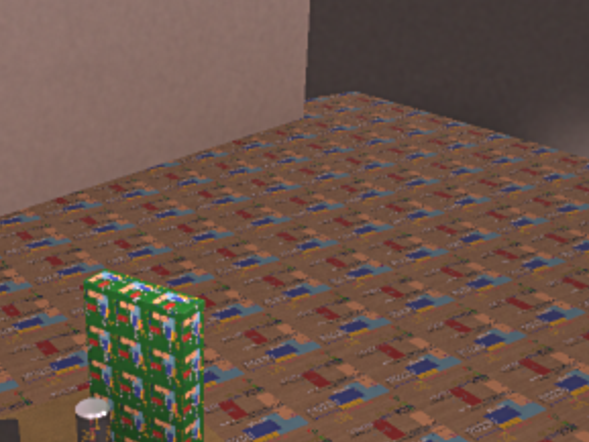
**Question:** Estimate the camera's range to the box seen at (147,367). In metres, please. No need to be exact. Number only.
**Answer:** 1.3

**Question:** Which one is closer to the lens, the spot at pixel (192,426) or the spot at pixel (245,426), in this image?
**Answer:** spot at pixel (192,426)

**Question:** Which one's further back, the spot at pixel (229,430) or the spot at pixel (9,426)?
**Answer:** spot at pixel (229,430)

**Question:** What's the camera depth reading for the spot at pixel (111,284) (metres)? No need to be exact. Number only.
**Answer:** 1.3

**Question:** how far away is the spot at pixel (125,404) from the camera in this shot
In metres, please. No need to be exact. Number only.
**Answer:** 1.4

